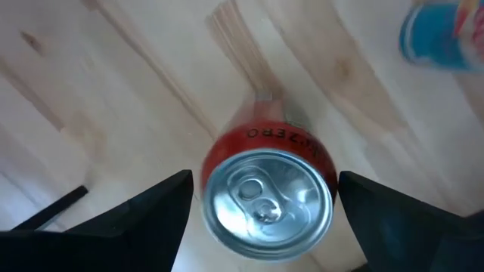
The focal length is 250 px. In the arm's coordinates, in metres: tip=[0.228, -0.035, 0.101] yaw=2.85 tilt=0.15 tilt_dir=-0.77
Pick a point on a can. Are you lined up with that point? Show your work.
Can: pixel (269, 181)
Where the gripper would land: (266, 181)
Gap right in the image: about 0.001 m
Gap up in the image: about 0.008 m
Image right, in the arm's axes = (cos(yaw), sin(yaw)) = (cos(2.85), sin(2.85)) = (-0.958, 0.287)
Image up, in the arm's axes = (-sin(yaw), cos(yaw)) = (-0.287, -0.958)
Move = gap right * image right + gap up * image up = 0.001 * (-0.958, 0.287) + 0.008 * (-0.287, -0.958) = (-0.003, -0.007) m
Goal = tip + move = (0.228, -0.035) + (-0.003, -0.007) = (0.225, -0.042) m
Distance to move = sqrt((-0.003)^2 + (-0.007)^2) = 0.008 m
Lined up (within 0.02 m)? 0.008 < 0.02, so yes
